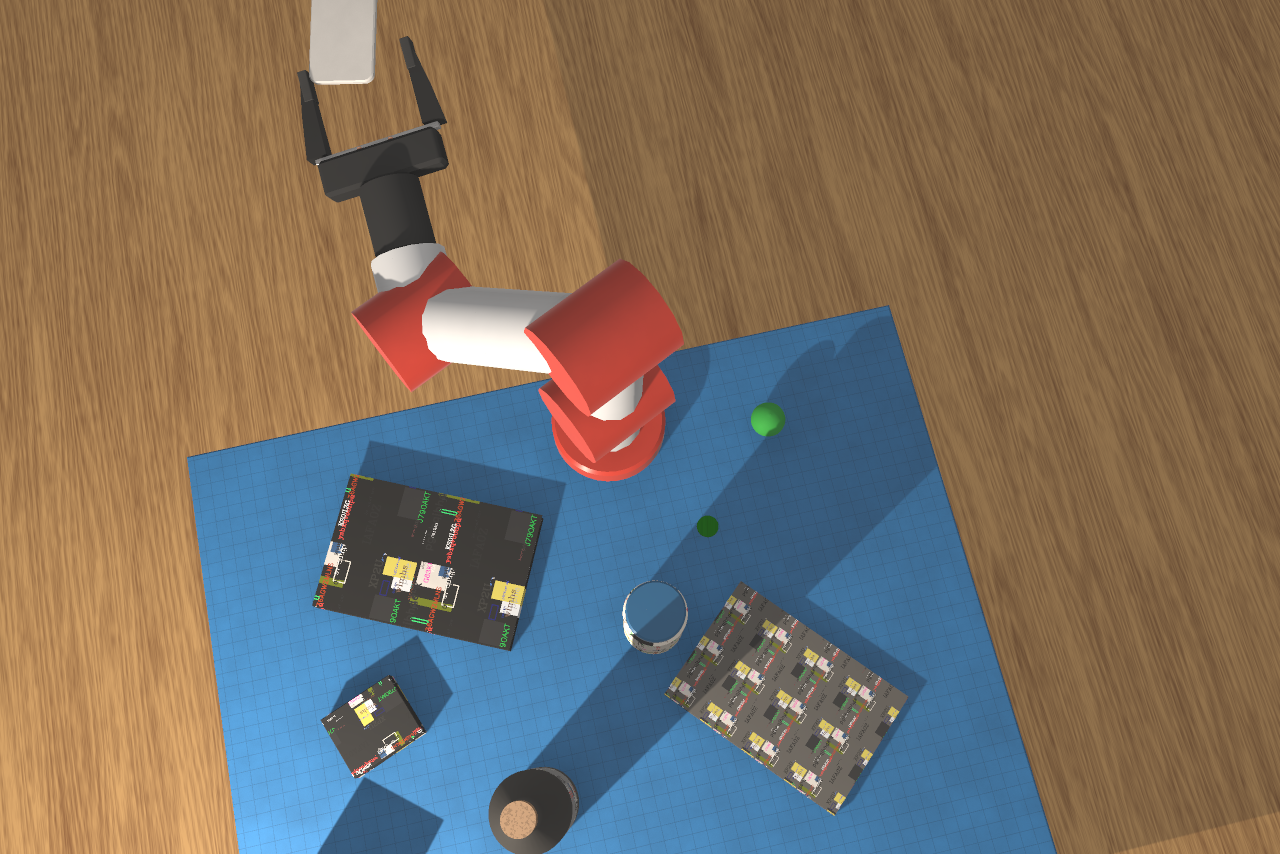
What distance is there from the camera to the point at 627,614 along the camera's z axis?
3.872ft

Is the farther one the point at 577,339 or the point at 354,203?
the point at 354,203

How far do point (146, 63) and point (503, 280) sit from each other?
0.923m

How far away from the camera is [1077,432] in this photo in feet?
7.523

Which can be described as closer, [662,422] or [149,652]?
[662,422]

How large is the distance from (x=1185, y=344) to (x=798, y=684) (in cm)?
147.8

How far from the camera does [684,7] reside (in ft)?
8.339

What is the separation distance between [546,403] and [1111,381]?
1.490 m

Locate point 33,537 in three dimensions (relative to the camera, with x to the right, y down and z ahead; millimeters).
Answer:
(-1155, 210, 2221)

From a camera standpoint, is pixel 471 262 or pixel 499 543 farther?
pixel 471 262

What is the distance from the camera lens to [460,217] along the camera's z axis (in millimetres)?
2405

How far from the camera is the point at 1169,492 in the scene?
2263 mm

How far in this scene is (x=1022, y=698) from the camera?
2.156m

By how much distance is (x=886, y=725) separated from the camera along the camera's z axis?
4.164 ft

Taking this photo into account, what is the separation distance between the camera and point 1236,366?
233.2 centimetres

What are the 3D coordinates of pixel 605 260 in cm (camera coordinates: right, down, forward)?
(-7.0, -34.0, 238.2)

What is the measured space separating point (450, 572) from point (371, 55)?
1.832 feet
